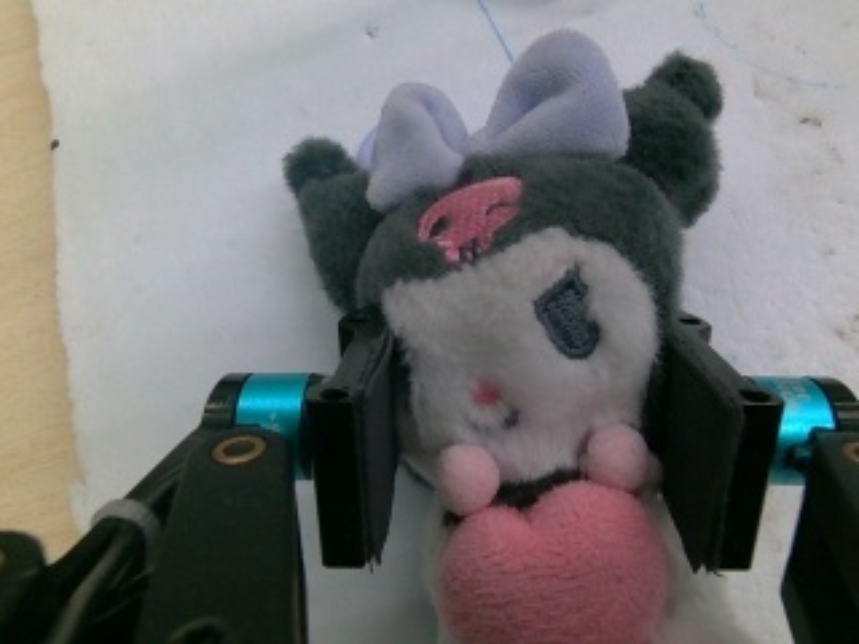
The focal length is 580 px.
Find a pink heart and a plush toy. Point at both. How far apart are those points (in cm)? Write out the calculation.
Pink heart: pixel (554, 570), depth: about 7.2 cm
Plush toy: pixel (497, 232), depth: about 8.1 cm
Difference in the image plane: about 4.4 cm
Depth difference = 8.1 - 7.2 = 0.9 cm
Total distance = sqrt(difference in the image plane^2 + depth difference^2) = sqrt(4.4^2 + 0.9^2) = 4.5 cm
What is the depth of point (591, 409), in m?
0.082
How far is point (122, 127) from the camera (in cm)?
16.7
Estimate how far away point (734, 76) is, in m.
0.151
